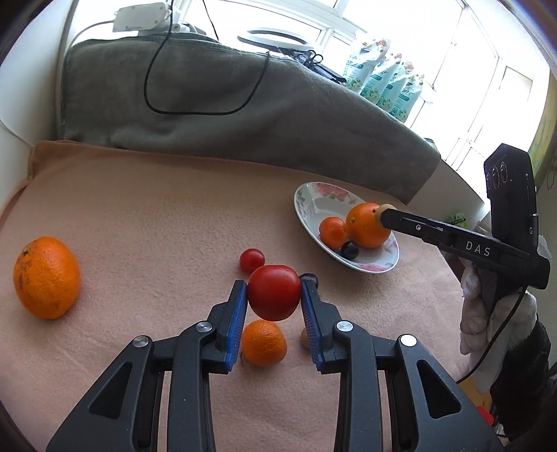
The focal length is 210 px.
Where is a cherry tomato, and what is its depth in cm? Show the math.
Position in the image: (252, 258)
Opposite edges: (240, 267), (261, 252)
Span in the image = sqrt((261 - 240)^2 + (267 - 252)^2) = 26 px
Real span ≈ 2.5 cm
Depth = focal length * real span / span in the image = 210 * 2.5 / 26 = 20.2 cm
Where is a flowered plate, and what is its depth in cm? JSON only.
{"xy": [318, 201], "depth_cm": 32.4}
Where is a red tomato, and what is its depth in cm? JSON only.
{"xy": [273, 286], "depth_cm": 10.8}
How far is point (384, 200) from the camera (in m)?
0.456
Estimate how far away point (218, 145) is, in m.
0.296
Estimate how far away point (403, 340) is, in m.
0.064
